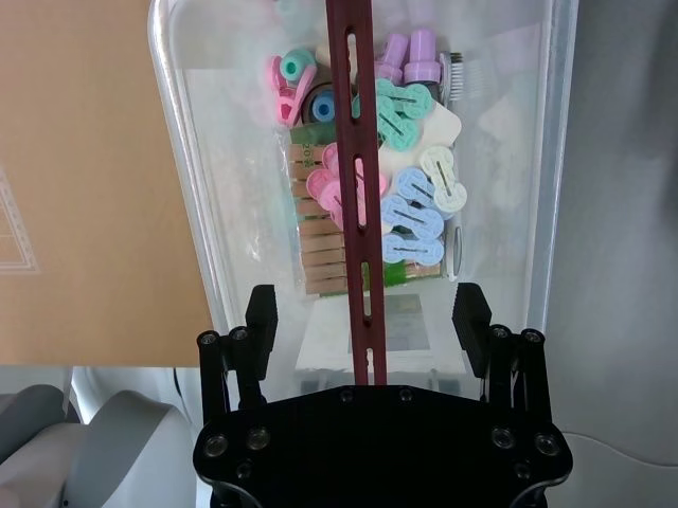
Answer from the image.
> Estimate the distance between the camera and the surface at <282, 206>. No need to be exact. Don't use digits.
Four hundred ten millimetres
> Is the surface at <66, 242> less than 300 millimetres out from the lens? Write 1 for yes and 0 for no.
0
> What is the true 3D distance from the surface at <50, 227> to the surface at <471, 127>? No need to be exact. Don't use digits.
Four hundred fifty-two millimetres
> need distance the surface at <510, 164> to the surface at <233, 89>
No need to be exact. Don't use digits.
Two hundred fifty-two millimetres
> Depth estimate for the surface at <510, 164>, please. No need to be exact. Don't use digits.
Three hundred fifty-nine millimetres
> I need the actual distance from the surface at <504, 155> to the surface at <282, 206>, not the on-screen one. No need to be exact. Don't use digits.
Two hundred nine millimetres
